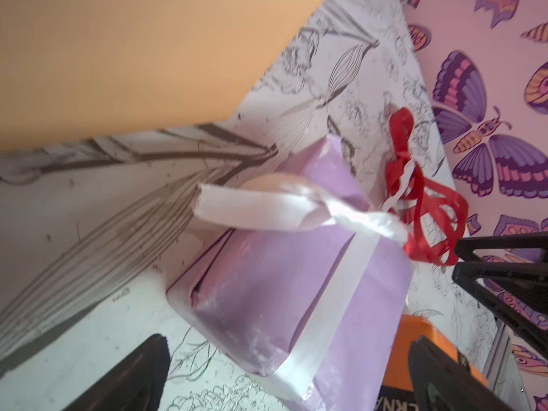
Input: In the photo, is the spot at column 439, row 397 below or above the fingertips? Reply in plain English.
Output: The spot at column 439, row 397 appears below the fingertips in the photo.
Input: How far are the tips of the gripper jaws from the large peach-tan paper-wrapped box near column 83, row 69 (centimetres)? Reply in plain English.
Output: It's 13.1cm.
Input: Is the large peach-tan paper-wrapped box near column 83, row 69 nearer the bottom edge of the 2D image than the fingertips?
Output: No.
